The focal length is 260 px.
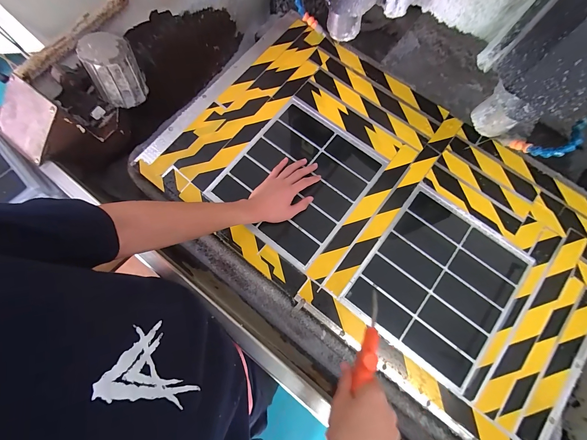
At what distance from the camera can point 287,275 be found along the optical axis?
1.781ft

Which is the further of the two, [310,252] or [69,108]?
[69,108]

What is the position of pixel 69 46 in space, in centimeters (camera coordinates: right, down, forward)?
(-48.0, -37.2, 55.4)

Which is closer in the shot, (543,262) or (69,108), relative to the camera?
(543,262)

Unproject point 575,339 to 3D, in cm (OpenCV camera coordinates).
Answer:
(56.4, 23.8, 51.6)

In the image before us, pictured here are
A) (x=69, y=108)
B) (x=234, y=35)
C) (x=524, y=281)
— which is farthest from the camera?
(x=234, y=35)

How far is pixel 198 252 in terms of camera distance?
0.80 meters

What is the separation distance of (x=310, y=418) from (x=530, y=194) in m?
1.53

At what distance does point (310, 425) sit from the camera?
4.694 feet

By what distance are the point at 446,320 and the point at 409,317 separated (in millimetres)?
72

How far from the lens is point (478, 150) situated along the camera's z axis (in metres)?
0.60

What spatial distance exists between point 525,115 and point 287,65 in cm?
52.1

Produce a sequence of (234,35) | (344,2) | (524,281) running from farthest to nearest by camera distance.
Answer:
(234,35), (524,281), (344,2)

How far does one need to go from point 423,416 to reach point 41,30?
1771 mm

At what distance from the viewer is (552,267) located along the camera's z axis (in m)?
0.55

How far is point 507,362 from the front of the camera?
504 millimetres

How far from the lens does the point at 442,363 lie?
503 millimetres

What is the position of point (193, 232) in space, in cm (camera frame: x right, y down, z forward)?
(-17.3, 2.2, 44.5)

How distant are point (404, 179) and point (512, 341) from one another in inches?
15.24

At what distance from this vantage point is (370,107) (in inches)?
25.48

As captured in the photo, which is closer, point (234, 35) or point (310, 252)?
point (310, 252)

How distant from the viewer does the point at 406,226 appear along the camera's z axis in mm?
566

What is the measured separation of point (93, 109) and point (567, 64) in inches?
33.29
